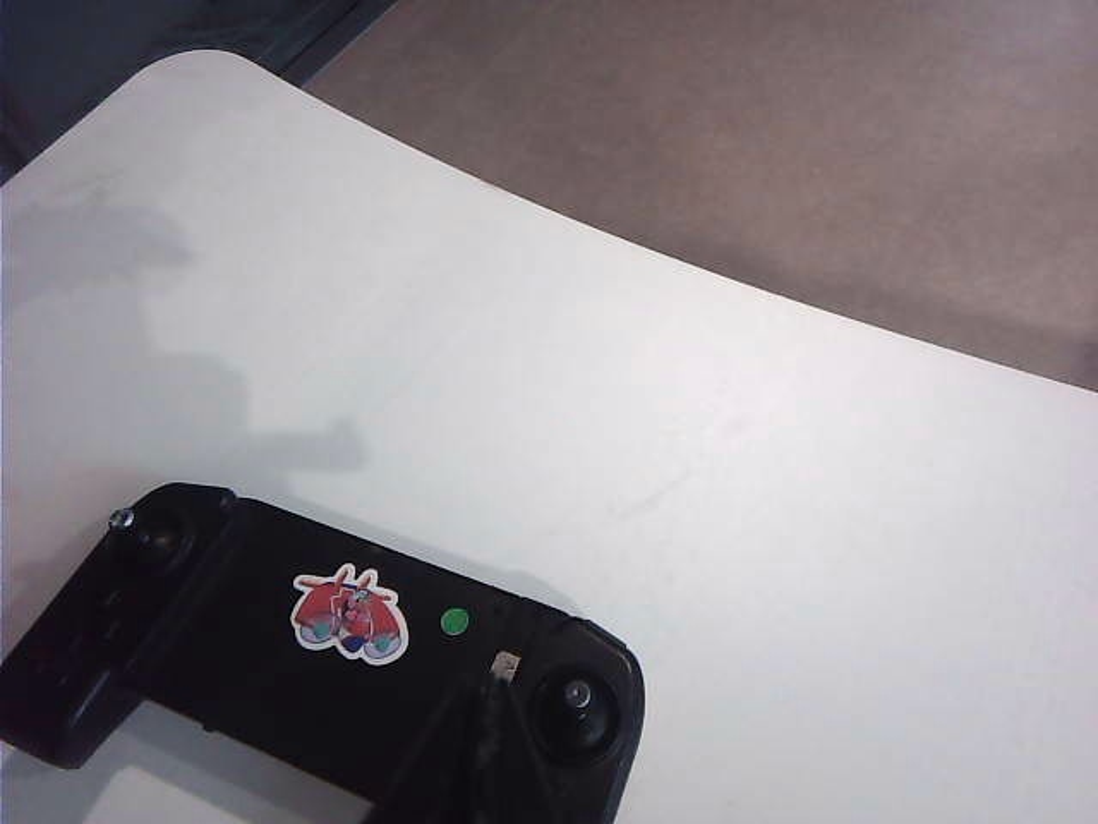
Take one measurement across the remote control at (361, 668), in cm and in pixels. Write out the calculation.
Real span ~ 22.1 cm
Edge pixels: (45, 610), (643, 720)
Apparent span = sqrt((643 - 45)**2 + (720 - 610)**2) = 608 px
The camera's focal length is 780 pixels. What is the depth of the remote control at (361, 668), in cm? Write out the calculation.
Depth = focal length * real span / apparent span = 780 * 22.1 / 608 = 28.4 cm
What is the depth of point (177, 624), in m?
0.29
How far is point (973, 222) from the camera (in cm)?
116.8
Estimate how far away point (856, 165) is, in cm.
123.8
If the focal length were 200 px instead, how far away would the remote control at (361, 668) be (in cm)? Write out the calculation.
Depth = focal length * real span / apparent span = 200 * 22.1 / 608 = 7.3 cm
